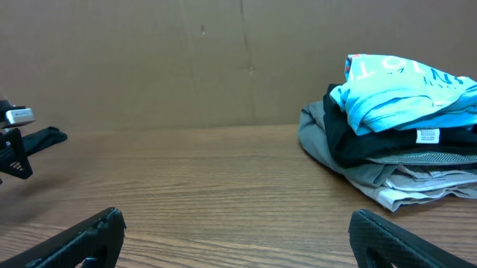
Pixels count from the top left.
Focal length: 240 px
how far is the white tag at pixel x=428, y=135 off the gripper centerline, left or right?
A) right 23.8 centimetres B) left 23.8 centimetres
A)
Fingertips to the black garment at pixel x=353, y=147, what's the distance?
A) 65.7 centimetres B) 99.5 centimetres C) 28.7 centimetres D) 43.4 centimetres
C)
The gripper must shift which way to line up with the light blue T-shirt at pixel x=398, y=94, left or right?
A) left B) right
B)
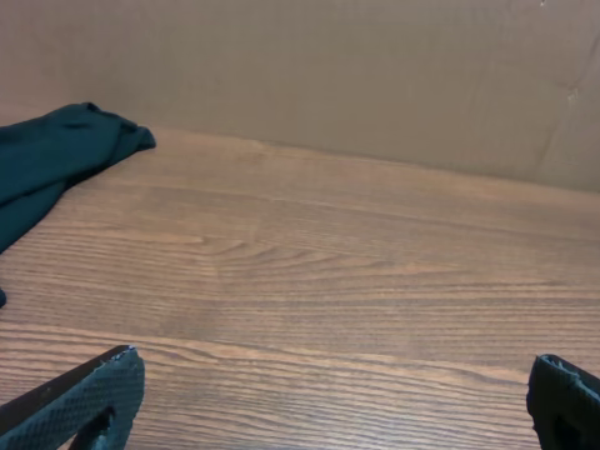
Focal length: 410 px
how far is the black garment at pixel x=10, y=166 off the gripper centerline, left or right?
A) right 31.1 centimetres B) left 31.1 centimetres
B)
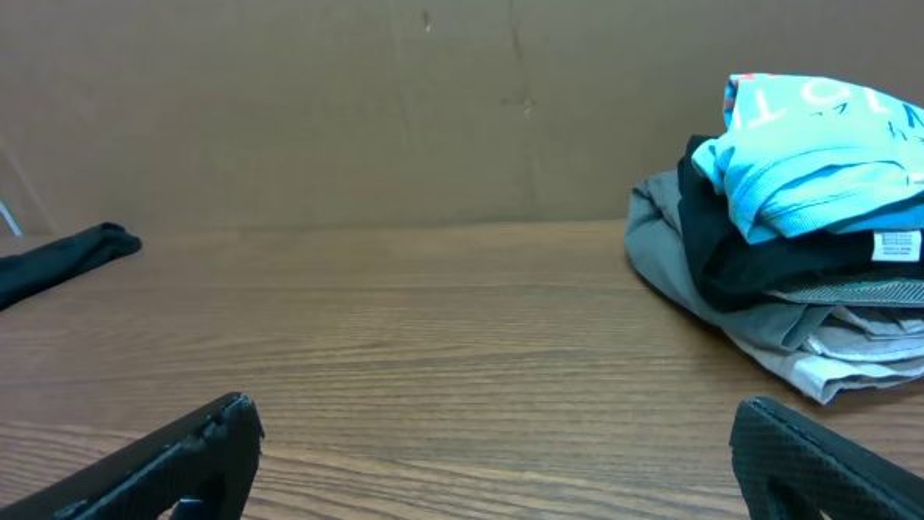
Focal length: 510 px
how far is the light blue T-shirt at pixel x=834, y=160 off the gripper centerline, left or right?
A) left 21.5 centimetres B) right 21.5 centimetres
B)
